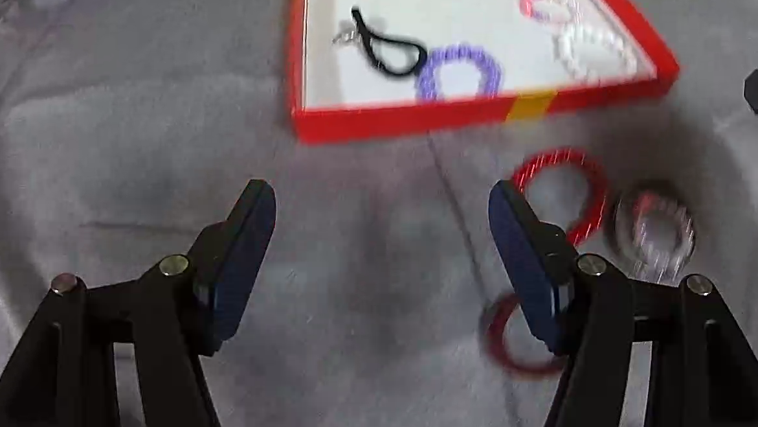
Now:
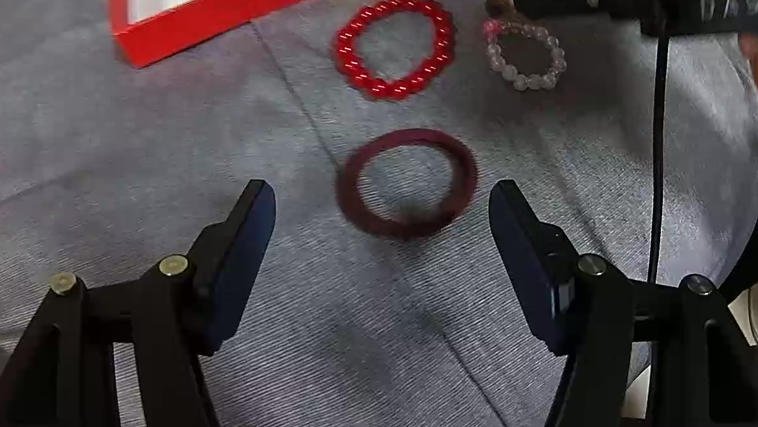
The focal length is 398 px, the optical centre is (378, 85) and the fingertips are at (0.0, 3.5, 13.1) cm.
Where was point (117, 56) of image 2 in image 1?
[279, 122]
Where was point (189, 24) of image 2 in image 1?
[371, 125]
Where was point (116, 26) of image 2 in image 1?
[287, 97]
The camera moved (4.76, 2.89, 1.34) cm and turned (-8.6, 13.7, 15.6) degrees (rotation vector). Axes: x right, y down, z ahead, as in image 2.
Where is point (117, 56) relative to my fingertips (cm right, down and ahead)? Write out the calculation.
Same point in image 1: (279, 122)
Lens distortion: too large to triangulate
Depth ≈ 19.8 cm
Right of the camera ≈ -15.4 cm
Down from the camera ≈ -1.7 cm
From the fingertips = (right, down, depth) - fingertips = (-15.4, -1.7, 19.8) - (0.0, 3.5, 13.1) = (-15.4, -5.2, 6.7) cm
Between the fingers? no
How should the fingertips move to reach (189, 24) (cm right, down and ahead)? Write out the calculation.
Same point in image 1: (371, 125)
Lens distortion: too large to triangulate
Depth ≈ 19.2 cm
Right of the camera ≈ -10.0 cm
Down from the camera ≈ -3.2 cm
From the fingertips = (right, down, depth) - fingertips = (-10.0, -3.2, 19.2) - (0.0, 3.5, 13.1) = (-10.0, -6.7, 6.1) cm
Between the fingers? no
